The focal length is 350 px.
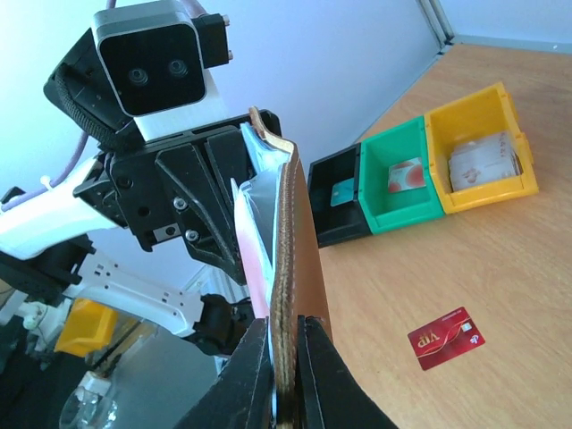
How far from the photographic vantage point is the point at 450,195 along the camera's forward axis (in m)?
0.507

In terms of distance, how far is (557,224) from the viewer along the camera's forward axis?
17.32 inches

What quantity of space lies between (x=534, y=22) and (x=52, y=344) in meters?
1.709

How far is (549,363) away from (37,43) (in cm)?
86.1

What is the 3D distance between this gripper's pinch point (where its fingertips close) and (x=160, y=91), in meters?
0.130

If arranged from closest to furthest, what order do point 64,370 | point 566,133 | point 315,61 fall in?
point 566,133 < point 315,61 < point 64,370

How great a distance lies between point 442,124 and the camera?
22.97 inches

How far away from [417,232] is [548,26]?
42.5 cm

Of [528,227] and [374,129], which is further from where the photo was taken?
[374,129]

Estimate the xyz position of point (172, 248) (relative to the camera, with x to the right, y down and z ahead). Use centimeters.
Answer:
(-27.6, 9.0, 87.7)

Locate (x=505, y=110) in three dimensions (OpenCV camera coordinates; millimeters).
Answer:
(313, -143, 491)

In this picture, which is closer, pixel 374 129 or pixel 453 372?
pixel 453 372

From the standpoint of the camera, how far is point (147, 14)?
0.150 metres

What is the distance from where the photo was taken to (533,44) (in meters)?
0.629

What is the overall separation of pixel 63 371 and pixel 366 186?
3486 millimetres

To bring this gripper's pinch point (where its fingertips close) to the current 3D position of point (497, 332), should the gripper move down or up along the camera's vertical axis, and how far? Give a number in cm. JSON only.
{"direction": "down", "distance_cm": 11.2}

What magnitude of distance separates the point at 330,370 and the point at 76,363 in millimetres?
3580

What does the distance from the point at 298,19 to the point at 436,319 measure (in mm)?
615

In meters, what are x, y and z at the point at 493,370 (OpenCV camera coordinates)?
(0.242, 0.183, 0.400)

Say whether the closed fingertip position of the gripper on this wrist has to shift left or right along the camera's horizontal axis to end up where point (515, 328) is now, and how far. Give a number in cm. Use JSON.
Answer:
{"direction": "right", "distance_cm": 27.2}

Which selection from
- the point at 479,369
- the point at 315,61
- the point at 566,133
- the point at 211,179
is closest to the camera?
the point at 211,179

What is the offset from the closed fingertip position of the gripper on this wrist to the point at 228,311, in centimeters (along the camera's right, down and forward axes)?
(-9.6, 13.9, 51.5)

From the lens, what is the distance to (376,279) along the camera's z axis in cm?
57.2

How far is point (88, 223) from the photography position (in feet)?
1.154

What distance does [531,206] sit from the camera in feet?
1.554

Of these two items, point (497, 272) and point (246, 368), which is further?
point (497, 272)

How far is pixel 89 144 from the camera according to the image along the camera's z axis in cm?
68.3
